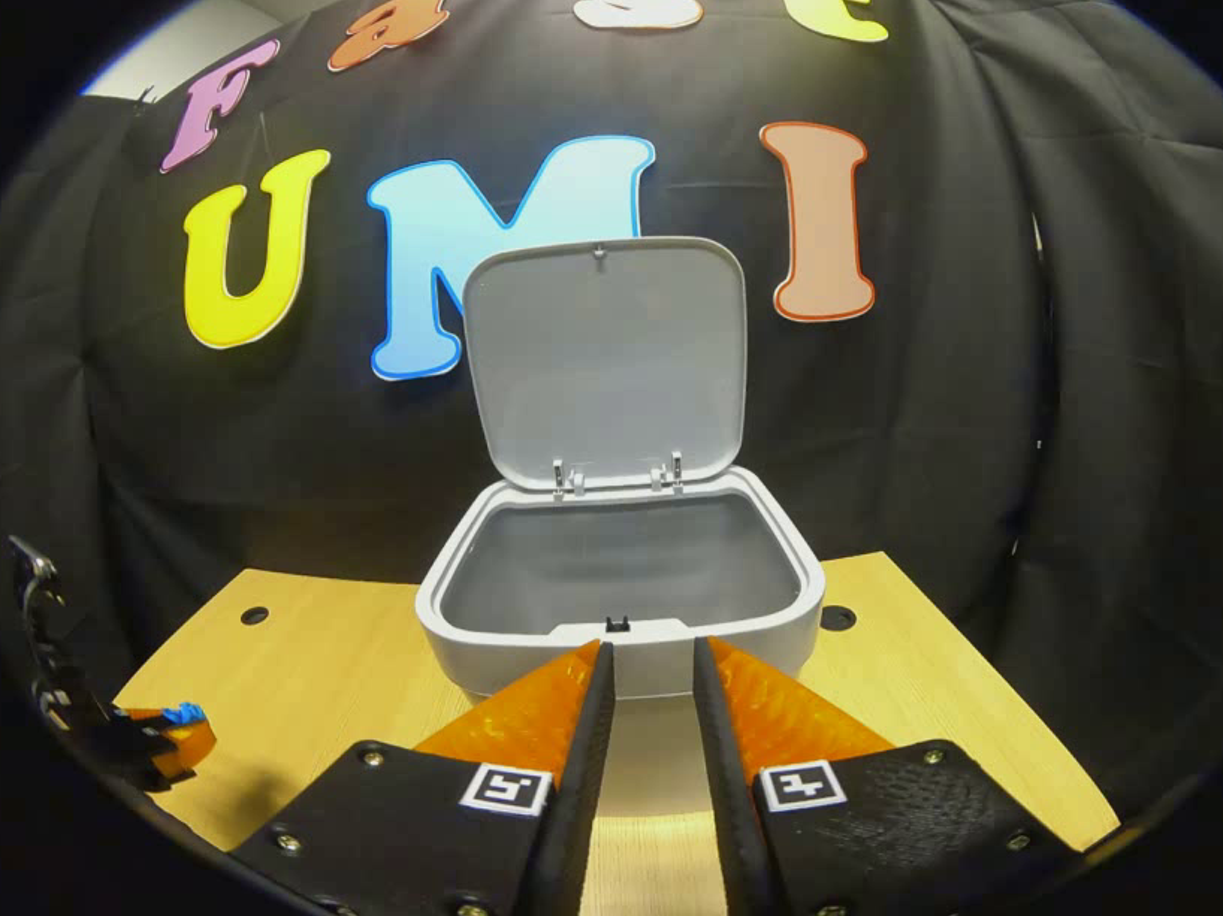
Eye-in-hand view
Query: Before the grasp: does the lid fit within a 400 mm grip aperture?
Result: yes
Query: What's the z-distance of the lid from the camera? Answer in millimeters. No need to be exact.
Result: about 318 mm
